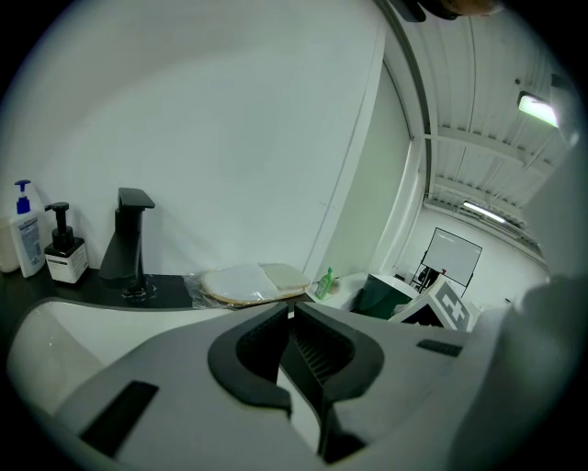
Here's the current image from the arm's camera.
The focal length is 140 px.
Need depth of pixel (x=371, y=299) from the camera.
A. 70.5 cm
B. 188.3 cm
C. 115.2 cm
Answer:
C
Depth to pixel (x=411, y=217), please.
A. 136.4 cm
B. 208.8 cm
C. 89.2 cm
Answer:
B
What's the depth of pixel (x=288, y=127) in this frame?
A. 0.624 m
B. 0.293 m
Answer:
B
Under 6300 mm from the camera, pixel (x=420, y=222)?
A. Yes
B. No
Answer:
A
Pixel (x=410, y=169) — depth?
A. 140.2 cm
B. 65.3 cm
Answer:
A
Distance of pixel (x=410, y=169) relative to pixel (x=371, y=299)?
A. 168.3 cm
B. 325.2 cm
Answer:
A
